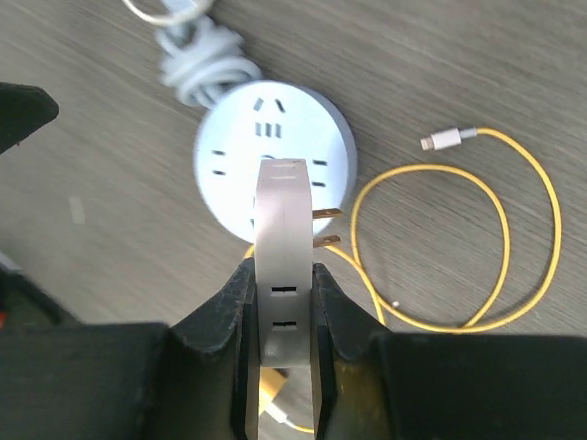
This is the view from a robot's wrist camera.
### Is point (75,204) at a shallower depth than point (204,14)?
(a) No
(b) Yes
a

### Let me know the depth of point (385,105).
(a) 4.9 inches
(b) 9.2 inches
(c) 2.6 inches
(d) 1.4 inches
b

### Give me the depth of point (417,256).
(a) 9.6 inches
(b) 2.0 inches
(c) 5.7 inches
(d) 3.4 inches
a

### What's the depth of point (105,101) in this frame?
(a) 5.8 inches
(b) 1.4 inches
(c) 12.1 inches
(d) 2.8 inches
c

